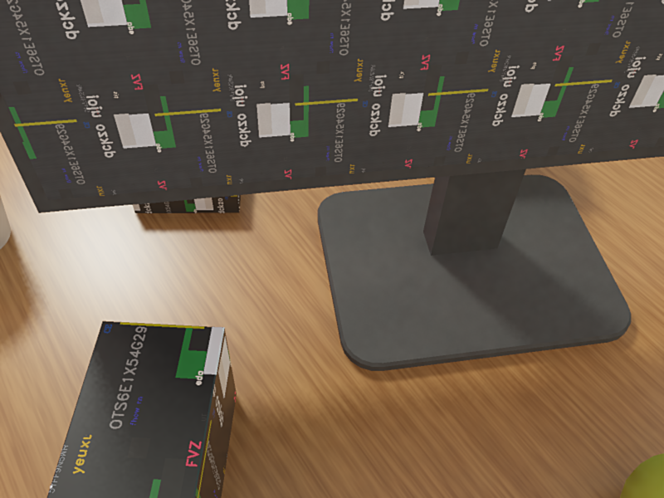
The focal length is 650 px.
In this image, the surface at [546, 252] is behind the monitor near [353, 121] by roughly 5.4 inches.
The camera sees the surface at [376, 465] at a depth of 16.4 inches.
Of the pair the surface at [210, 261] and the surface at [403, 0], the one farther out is the surface at [210, 261].
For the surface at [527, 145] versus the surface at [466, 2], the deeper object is the surface at [527, 145].
